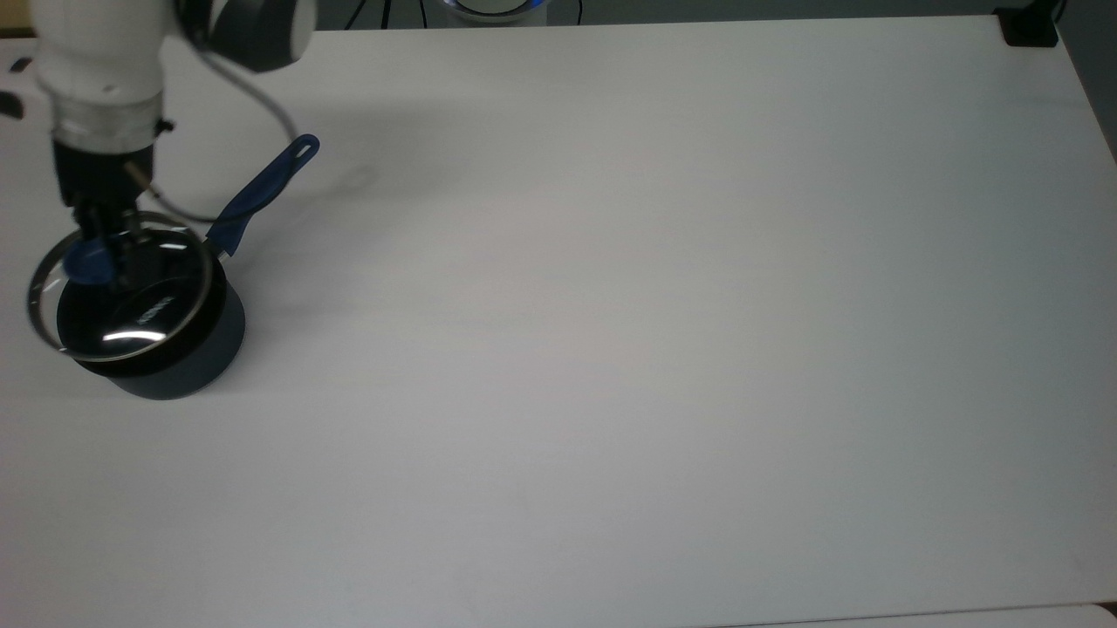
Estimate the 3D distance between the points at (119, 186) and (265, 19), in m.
0.19
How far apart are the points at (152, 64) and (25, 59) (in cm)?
10.3
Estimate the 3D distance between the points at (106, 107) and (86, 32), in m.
0.06
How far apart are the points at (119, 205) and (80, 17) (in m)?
0.17
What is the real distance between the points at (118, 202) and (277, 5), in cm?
21.5
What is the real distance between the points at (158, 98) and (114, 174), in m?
0.08
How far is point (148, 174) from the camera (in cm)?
66.0
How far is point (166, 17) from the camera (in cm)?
57.4
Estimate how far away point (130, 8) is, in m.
0.53
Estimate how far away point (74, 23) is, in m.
0.53
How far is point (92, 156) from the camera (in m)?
0.62
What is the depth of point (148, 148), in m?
0.64
